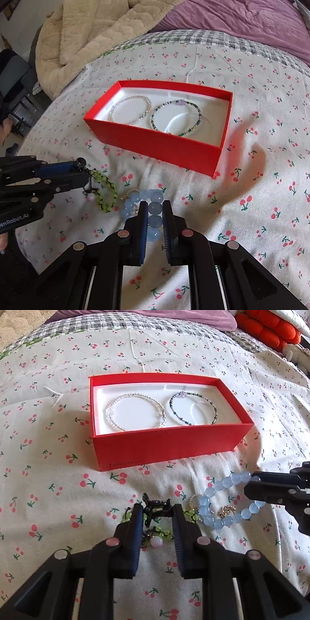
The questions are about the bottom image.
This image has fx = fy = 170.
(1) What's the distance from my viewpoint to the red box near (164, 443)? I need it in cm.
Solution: Somewhere near 15.9 cm.
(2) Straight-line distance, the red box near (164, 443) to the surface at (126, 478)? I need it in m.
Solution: roughly 0.053 m
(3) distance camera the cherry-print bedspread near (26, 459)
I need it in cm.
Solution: The camera is 15.4 cm from the cherry-print bedspread near (26, 459).
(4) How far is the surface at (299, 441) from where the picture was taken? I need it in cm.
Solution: Close to 26.8 cm.
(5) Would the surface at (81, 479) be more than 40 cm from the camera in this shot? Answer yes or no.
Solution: no
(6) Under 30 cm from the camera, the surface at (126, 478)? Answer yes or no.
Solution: yes
